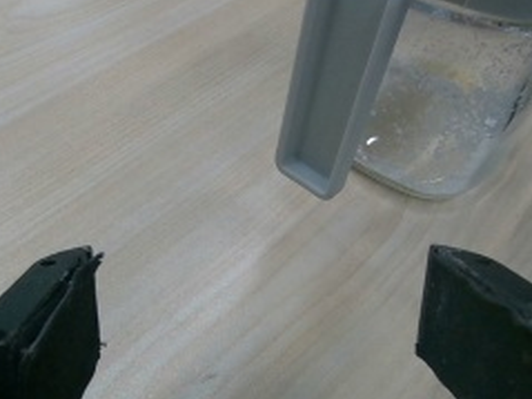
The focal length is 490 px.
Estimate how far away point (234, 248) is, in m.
0.16
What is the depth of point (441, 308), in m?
0.09
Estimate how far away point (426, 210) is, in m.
0.17
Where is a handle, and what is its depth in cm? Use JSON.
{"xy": [359, 1], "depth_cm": 10.6}
